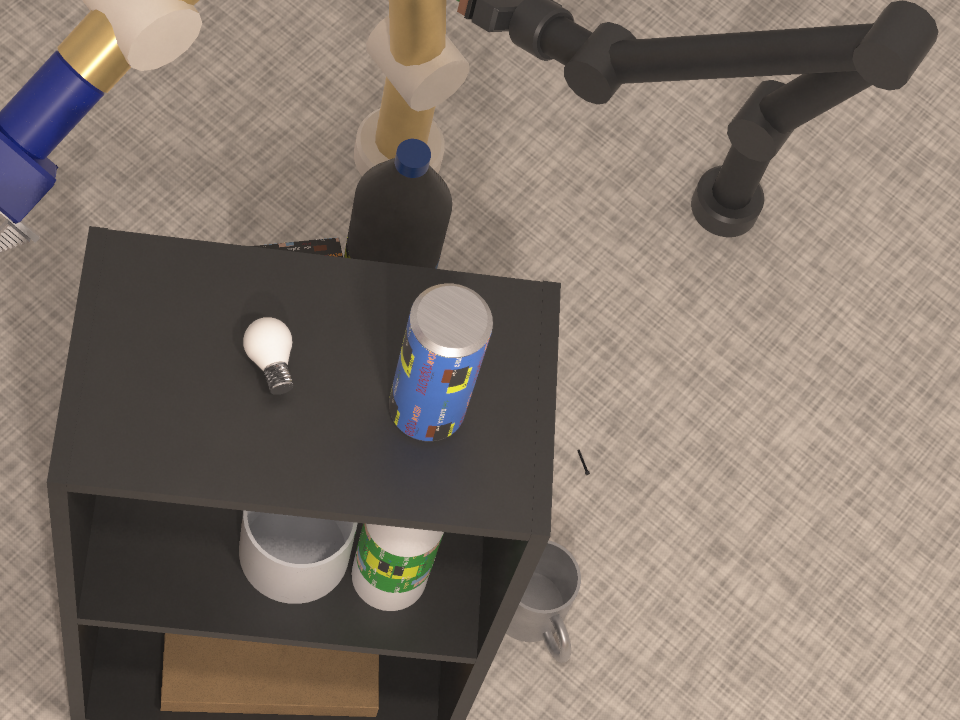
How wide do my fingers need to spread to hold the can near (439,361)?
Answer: about 0.05 m
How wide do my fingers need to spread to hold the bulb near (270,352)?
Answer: about 0.03 m
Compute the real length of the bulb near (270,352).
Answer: about 0.05 m
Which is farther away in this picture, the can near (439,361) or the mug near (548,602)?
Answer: the mug
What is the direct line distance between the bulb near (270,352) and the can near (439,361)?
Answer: about 0.15 m
